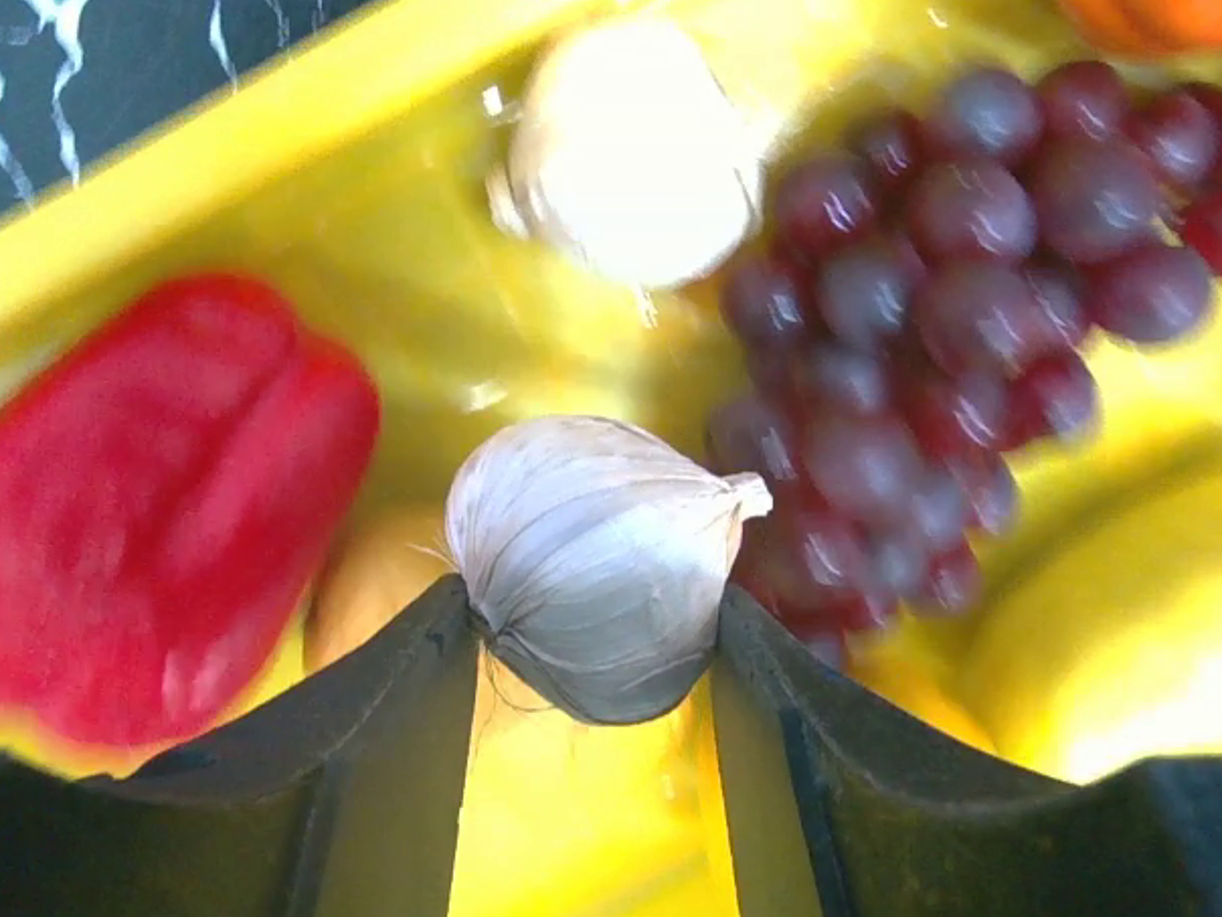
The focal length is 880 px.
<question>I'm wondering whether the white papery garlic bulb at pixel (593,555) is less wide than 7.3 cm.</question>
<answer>yes</answer>
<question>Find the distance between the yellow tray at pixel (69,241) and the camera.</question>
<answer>The yellow tray at pixel (69,241) sits about 13.1 cm away.</answer>
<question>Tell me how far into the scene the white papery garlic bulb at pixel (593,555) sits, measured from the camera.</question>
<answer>About 12.3 cm from the camera.</answer>
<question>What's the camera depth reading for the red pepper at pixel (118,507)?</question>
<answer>Looks like 14.3 cm.</answer>
